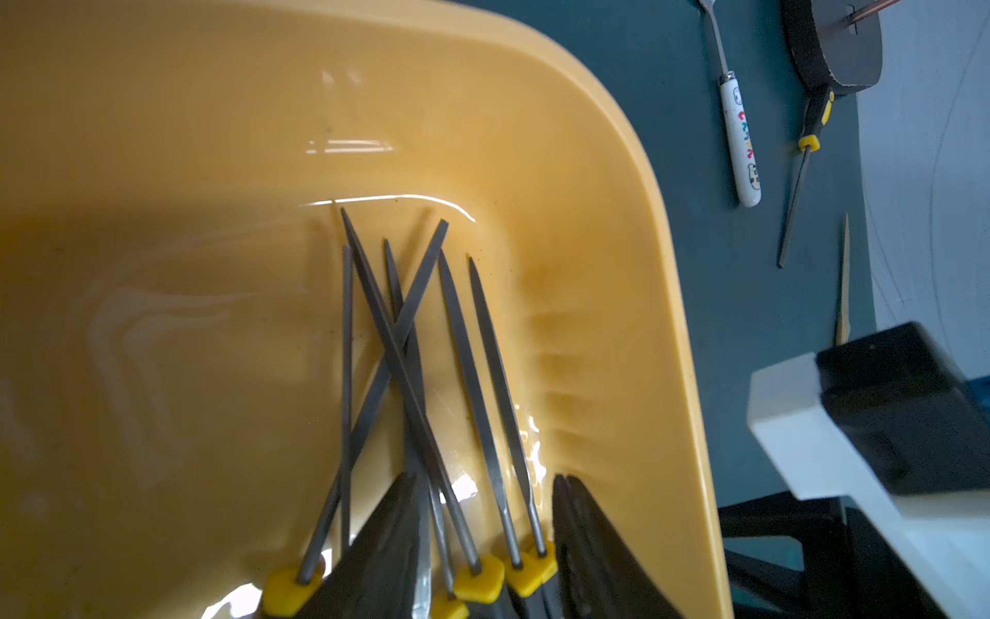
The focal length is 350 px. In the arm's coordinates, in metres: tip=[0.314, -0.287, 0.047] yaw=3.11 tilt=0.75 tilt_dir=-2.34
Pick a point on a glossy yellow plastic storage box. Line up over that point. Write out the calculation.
Glossy yellow plastic storage box: at (191, 119)
Where the gripper would land: (444, 460)
Gap right in the image ~ -0.068 m
Gap up in the image ~ 0.086 m
Image right, in the arm's axes = (cos(yaw), sin(yaw)) = (cos(3.11), sin(3.11)) = (-1.000, 0.032)
Image up, in the arm's axes = (-sin(yaw), cos(yaw)) = (-0.032, -1.000)
Move = gap right * image right + gap up * image up = -0.068 * (-1.000, 0.032) + 0.086 * (-0.032, -1.000) = (0.065, -0.088) m
Goal = tip + move = (0.314, -0.287) + (0.065, -0.088) = (0.379, -0.375) m
Length of the move = sqrt(0.065**2 + (-0.088)**2) = 0.109 m
Lined up already (within 0.02 m)? 0.109 >= 0.02, so no
